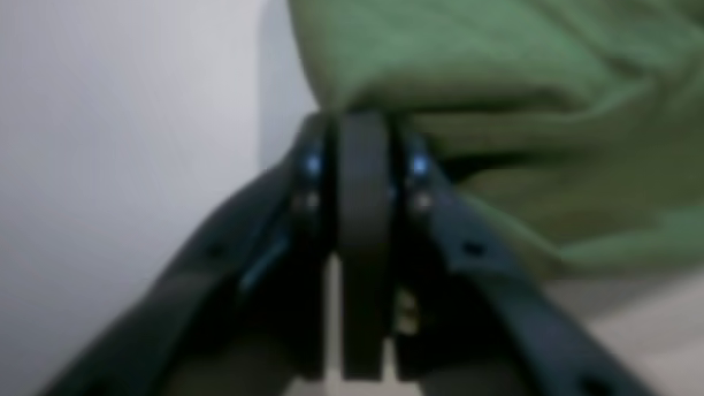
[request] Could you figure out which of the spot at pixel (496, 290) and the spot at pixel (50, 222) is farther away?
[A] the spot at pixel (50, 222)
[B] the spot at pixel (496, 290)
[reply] [A]
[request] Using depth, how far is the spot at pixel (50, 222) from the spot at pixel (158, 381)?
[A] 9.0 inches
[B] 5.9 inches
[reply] [A]
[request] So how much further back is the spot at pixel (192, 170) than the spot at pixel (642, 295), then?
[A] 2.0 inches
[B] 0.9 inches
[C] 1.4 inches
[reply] [C]
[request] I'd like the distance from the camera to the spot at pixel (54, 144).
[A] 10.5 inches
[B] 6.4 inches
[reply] [A]
